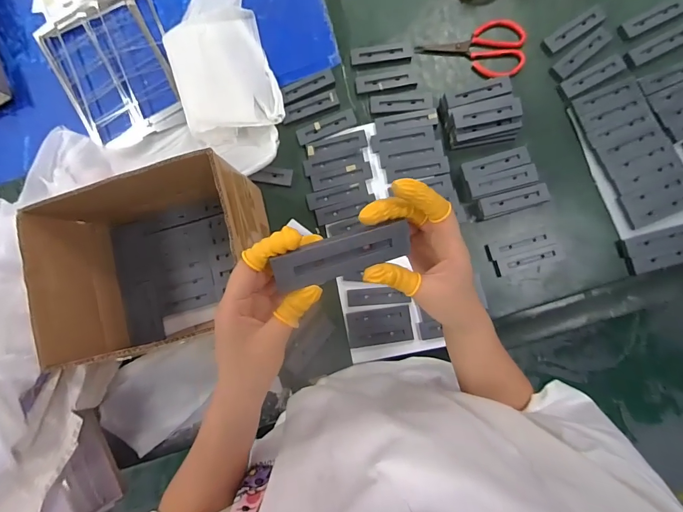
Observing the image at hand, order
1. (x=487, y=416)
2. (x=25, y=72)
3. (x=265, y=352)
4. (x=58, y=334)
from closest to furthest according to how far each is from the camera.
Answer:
(x=265, y=352), (x=487, y=416), (x=58, y=334), (x=25, y=72)

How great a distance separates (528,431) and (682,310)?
1.273 meters

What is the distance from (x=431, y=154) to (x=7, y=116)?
0.833m

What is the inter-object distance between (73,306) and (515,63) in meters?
0.817

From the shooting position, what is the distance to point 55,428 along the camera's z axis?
58.5 centimetres

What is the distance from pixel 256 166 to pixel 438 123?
1.081 feet

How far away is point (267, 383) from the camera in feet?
0.980

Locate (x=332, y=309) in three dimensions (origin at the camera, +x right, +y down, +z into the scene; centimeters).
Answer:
(-1.5, 9.2, 65.3)

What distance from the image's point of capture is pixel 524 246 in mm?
633

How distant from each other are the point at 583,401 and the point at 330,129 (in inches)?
21.62

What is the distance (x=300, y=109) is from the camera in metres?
0.686

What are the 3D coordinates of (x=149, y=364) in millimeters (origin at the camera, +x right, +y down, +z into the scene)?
(-323, 182, 629)

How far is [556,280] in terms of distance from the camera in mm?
626

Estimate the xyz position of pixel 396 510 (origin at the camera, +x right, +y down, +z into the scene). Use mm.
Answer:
(39, 179, 264)

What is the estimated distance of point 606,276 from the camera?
0.619 meters

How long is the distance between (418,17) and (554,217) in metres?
0.429

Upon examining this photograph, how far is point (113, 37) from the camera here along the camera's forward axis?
72.0 centimetres

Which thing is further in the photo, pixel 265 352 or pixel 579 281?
pixel 579 281

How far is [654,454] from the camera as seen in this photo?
51.64 inches

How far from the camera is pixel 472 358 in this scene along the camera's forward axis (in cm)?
37.4

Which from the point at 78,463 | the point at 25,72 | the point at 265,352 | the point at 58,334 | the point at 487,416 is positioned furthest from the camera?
the point at 25,72

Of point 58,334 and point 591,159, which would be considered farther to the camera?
point 591,159

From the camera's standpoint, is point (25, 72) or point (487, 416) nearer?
point (487, 416)
